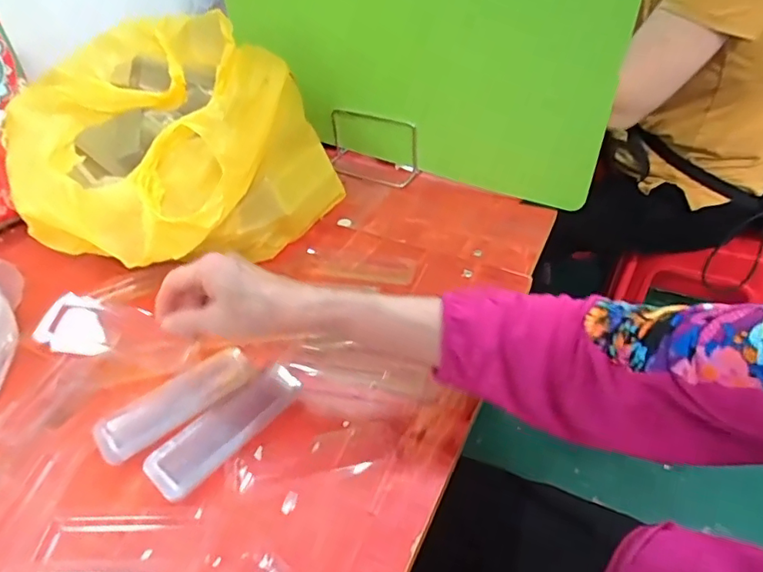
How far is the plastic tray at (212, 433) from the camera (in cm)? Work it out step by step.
Edges: (155, 487), (289, 371)
Real span ≈ 15.5 cm
Span in pixels = √((289 - 155)² + (487 - 371)²) = 177 px
Focal length ≈ 530 px
Depth = focal length · real span / span in pixels = 530 · 15.5 / 177 = 46.4 cm
